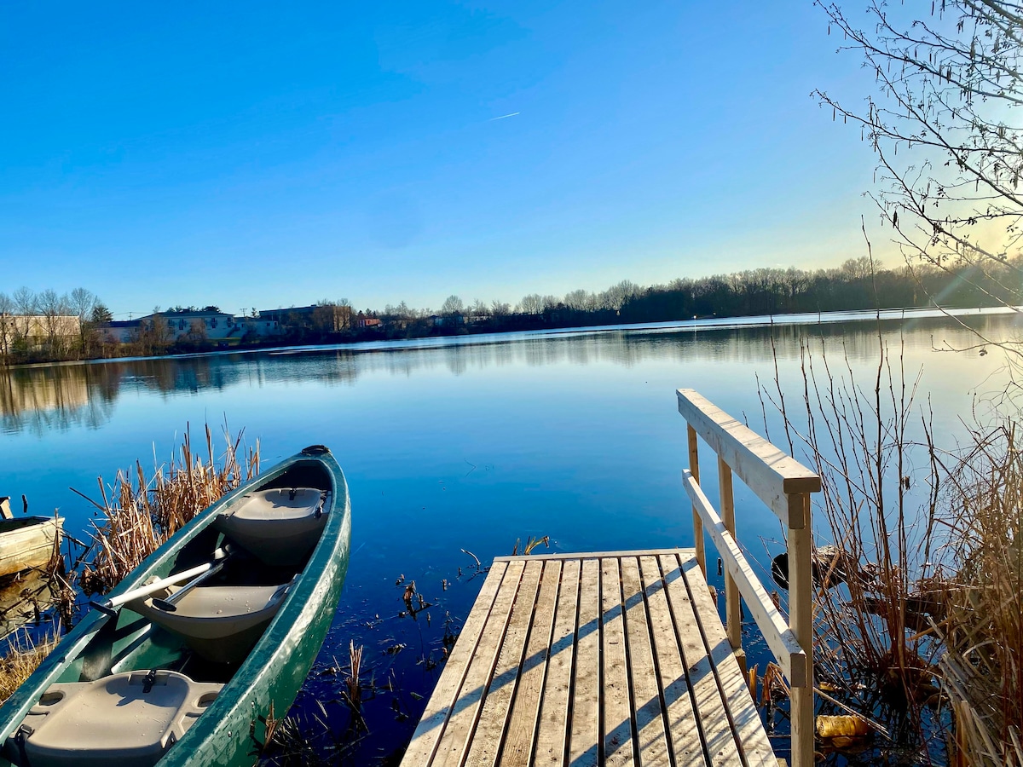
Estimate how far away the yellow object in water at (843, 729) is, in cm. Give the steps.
Opposite edges: (816, 731), (870, 729)
Physical size ≈ 30.9 cm
Size in the image = √((870 - 816)² + (731 - 729)²) = 54 px
Focal length ≈ 600 px
Depth = focal length × physical size / size in the image = 600 × 30.9 / 54 = 343.3 cm
